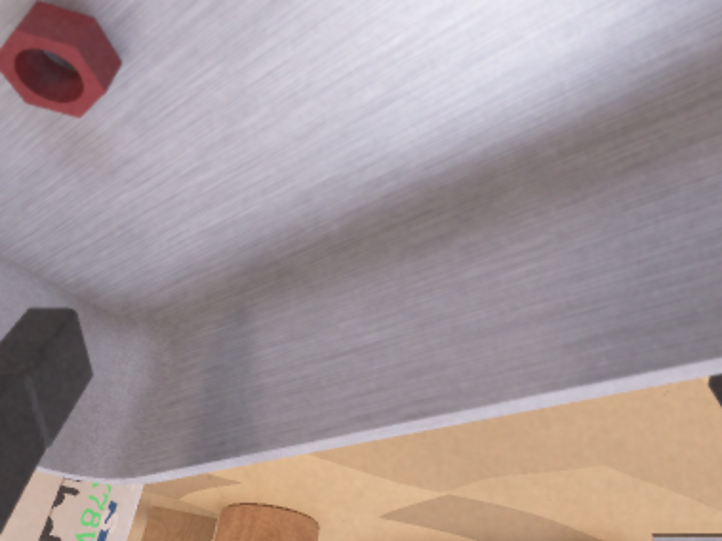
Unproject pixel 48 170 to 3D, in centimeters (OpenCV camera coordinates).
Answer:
(-5.4, -1.7, 10.9)

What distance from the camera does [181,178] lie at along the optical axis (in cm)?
10.7

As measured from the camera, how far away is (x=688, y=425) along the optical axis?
0.563ft

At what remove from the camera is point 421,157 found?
97mm

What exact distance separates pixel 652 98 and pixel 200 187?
0.071m

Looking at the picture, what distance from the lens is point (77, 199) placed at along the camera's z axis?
11.5 centimetres

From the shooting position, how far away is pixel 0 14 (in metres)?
0.083

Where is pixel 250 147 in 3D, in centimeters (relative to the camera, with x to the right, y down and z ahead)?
(-1.7, -1.9, 9.9)

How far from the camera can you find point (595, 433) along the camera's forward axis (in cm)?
18.2

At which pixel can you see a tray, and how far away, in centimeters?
(351, 40), 8.0 centimeters

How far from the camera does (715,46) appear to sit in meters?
0.076

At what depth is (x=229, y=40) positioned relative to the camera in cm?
8.2

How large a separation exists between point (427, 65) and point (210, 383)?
0.076 m

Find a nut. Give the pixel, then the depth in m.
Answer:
[46, 73], 0.087 m
